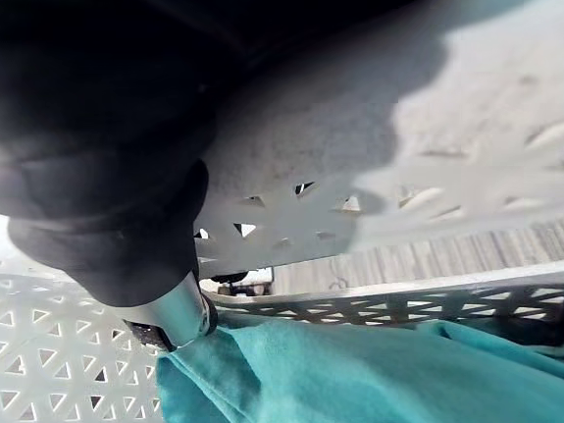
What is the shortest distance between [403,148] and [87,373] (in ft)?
0.57

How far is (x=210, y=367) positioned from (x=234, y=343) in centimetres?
1.3

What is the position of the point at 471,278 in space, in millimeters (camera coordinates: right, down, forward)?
(73, 26, 118)

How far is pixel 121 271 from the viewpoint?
64 mm

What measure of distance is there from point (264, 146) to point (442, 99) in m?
0.04

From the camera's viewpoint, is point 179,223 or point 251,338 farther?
point 251,338

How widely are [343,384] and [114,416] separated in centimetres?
13.2

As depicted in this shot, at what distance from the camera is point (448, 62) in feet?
0.17

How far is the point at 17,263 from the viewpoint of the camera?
108 mm

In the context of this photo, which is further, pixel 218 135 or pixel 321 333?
pixel 321 333

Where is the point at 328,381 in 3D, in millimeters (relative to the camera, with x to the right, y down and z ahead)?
(15, 56, 97)

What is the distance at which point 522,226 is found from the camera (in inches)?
3.38

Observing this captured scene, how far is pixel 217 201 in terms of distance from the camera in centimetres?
7.7

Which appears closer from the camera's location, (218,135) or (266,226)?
(218,135)

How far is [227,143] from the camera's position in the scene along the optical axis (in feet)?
0.21

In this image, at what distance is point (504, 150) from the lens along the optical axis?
0.07 meters

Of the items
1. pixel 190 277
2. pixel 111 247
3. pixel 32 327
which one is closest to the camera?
pixel 111 247

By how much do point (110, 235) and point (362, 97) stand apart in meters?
0.06

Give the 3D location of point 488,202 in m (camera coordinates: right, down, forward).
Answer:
(0.051, -0.002, 0.078)

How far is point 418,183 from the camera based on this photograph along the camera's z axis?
2.86 inches

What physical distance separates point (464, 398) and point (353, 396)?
1.23 inches

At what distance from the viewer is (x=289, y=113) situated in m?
0.06

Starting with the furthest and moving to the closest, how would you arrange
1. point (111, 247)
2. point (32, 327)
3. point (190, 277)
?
point (32, 327), point (190, 277), point (111, 247)
